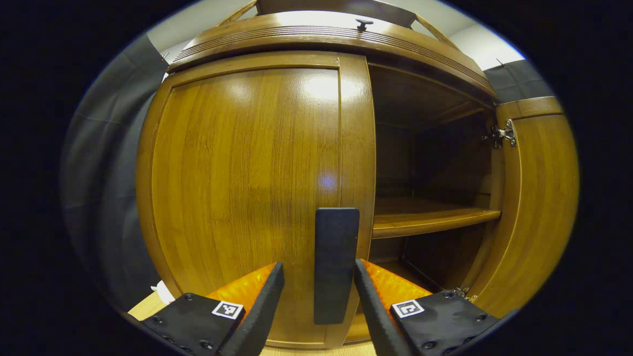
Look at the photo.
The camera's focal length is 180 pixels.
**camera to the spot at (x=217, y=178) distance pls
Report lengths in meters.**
0.147

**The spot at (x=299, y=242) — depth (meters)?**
0.149

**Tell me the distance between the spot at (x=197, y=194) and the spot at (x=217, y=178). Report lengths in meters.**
0.031

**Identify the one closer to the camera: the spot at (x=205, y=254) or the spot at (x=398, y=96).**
spot at (x=205, y=254)

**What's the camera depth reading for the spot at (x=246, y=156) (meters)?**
0.150

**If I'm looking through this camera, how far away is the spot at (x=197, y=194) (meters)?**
0.144

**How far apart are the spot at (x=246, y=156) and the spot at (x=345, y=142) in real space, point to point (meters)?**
0.092

